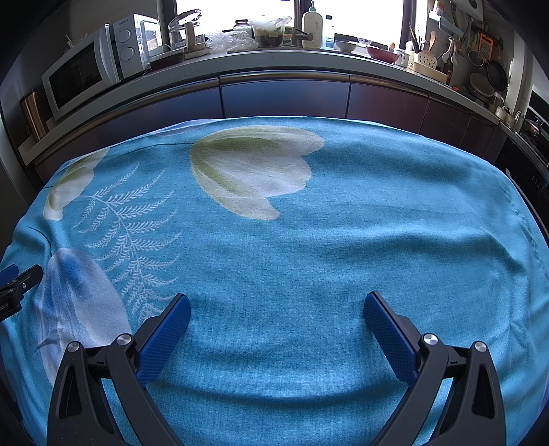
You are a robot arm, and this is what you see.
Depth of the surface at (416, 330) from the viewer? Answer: 3 inches.
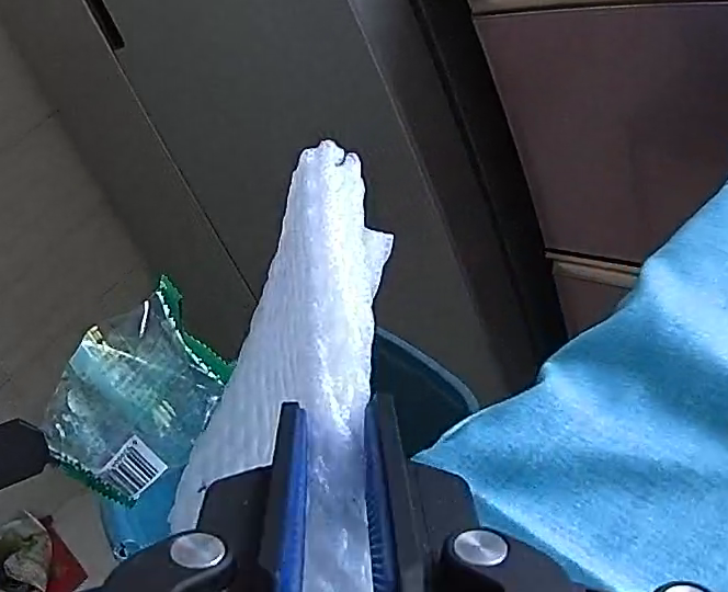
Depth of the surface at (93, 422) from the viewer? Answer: 8 inches.
